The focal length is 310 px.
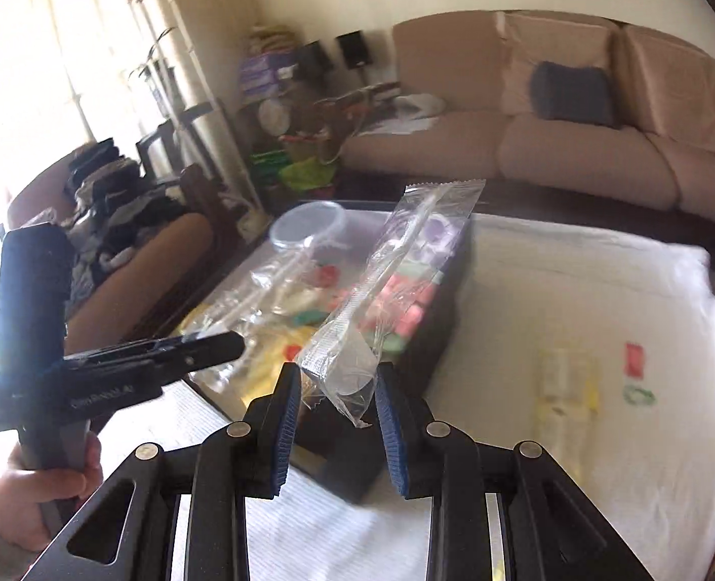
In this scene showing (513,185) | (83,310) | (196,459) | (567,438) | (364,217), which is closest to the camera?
(196,459)

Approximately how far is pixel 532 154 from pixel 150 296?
1.24 metres

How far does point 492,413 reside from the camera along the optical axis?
275mm

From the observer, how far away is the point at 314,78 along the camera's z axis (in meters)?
1.50

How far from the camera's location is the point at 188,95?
1.14m

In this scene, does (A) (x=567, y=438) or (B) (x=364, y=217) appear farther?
(B) (x=364, y=217)

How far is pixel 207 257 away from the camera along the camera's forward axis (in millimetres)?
959

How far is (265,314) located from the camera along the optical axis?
13.13 inches

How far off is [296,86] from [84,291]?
4.947 ft

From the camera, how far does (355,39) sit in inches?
50.04

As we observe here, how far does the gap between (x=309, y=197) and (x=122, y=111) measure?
3.658ft

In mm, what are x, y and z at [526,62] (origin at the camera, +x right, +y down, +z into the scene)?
(706, -911, 863)

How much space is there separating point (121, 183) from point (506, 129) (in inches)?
53.72

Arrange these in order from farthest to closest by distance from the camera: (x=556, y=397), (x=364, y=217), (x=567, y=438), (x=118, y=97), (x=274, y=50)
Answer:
(x=274, y=50) → (x=118, y=97) → (x=364, y=217) → (x=556, y=397) → (x=567, y=438)

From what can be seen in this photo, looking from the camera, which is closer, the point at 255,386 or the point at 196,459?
the point at 196,459

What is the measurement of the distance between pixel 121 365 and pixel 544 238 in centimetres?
52.6

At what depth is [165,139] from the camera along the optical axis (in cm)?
95.7

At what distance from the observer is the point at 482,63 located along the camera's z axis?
100.5cm

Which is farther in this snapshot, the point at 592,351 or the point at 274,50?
the point at 274,50

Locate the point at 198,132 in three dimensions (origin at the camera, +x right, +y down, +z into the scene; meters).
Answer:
(-0.848, -0.860, 1.364)

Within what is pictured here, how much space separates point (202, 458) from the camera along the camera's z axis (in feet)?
0.20

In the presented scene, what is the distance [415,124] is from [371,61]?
697 mm

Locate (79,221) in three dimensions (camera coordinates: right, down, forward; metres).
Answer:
(-0.985, -0.247, 0.754)
